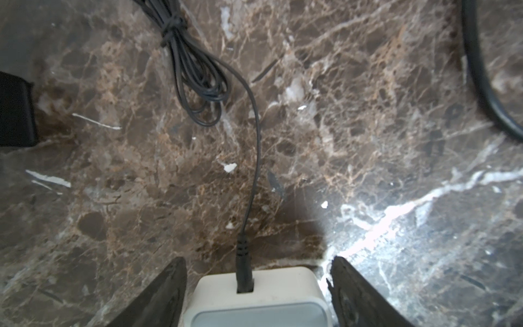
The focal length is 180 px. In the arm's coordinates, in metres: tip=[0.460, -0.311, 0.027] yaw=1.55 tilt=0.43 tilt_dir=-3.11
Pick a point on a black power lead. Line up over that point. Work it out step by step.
Black power lead: at (198, 73)
Spot straight below the gripper: (257, 269)
Offset right in the picture ≈ -0.030 m
Offset up in the picture ≈ 0.095 m
Picture right, in the arm's axes = (cos(yaw), sin(yaw)) = (cos(1.55), sin(1.55)) = (0.021, 1.000)
Picture up, in the arm's axes = (-sin(yaw), cos(yaw)) = (-1.000, 0.021)
Move = offset right · picture right + offset up · picture up = -0.030 · (0.021, 1.000) + 0.095 · (-1.000, 0.021) = (-0.096, -0.028) m
New position = tip + move = (0.460, -0.311) + (-0.096, -0.028) = (0.364, -0.339) m
Distance to move = √((-0.096)² + (-0.028)²) = 0.100 m
Lined up to begin with (within 0.02 m)? 0.100 ≥ 0.02, so no
